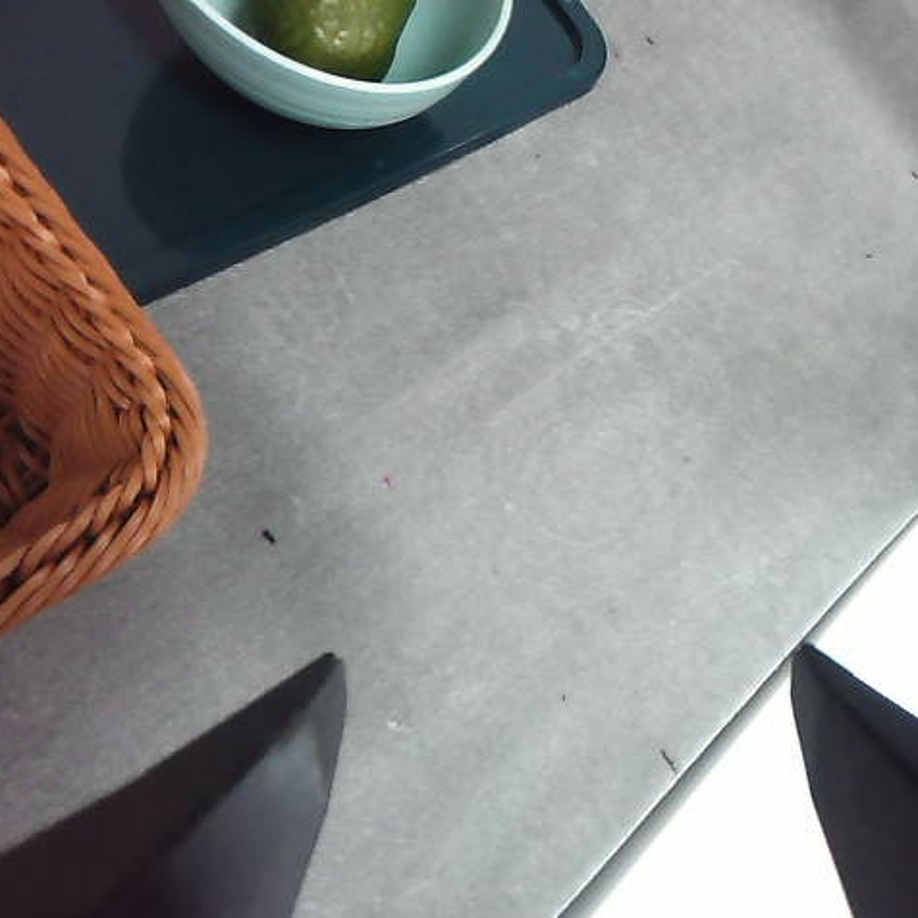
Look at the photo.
Q1. Sideways adjustment for the avocado at (336, 29)?
A1. Should be 3.2 inches left.

